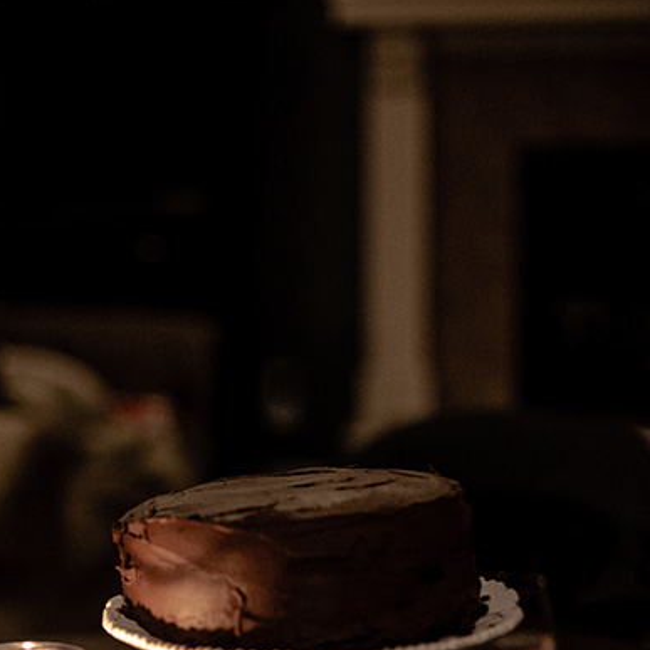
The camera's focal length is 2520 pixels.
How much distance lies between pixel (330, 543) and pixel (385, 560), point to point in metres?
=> roughly 0.04 meters
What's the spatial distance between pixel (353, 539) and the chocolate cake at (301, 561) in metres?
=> roughly 0.04 meters
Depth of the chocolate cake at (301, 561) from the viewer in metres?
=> roughly 1.53 meters
